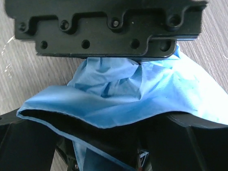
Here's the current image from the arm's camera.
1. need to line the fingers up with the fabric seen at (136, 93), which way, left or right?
right
